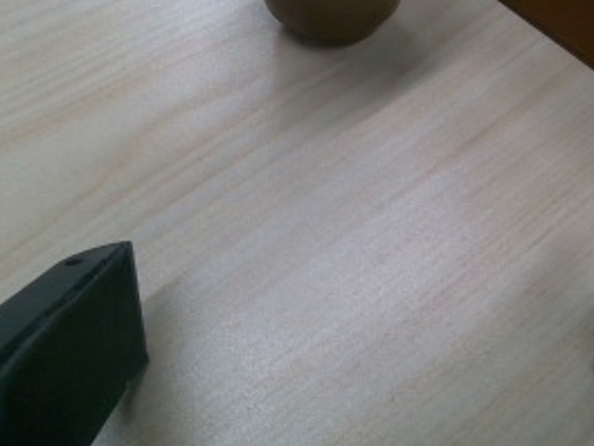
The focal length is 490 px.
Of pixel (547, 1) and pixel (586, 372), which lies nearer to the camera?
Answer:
Pixel (586, 372)
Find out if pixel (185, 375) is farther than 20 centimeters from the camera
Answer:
Nope
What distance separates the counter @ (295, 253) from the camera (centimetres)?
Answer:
11.2 centimeters
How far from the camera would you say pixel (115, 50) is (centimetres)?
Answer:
14.3 centimeters
